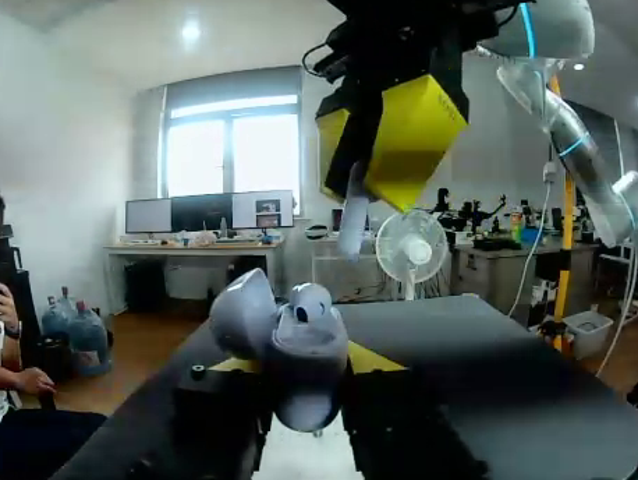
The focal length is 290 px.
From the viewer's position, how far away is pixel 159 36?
183.1 centimetres

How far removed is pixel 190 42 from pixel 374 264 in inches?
107.11

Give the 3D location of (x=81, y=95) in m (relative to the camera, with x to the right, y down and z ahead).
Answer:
(-2.194, -1.334, 1.802)

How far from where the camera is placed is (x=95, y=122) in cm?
206.9

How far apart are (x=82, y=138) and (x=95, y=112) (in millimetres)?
336

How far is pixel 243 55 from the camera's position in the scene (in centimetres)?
241.0

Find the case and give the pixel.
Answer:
[290, 342]

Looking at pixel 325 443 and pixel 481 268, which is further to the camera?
pixel 481 268

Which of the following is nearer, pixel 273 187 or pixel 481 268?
pixel 481 268

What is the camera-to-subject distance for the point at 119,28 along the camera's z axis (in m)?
1.521

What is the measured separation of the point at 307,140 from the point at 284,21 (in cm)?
122.8

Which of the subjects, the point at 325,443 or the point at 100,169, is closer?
the point at 325,443

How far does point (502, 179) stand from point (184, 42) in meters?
3.478

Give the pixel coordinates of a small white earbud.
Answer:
[351, 196]

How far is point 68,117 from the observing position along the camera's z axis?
1.703 metres

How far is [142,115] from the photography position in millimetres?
2787

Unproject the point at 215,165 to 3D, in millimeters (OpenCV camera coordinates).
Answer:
(-1119, -805, 2964)

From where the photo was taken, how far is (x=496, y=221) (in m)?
2.447

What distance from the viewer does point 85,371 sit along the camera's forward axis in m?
1.301
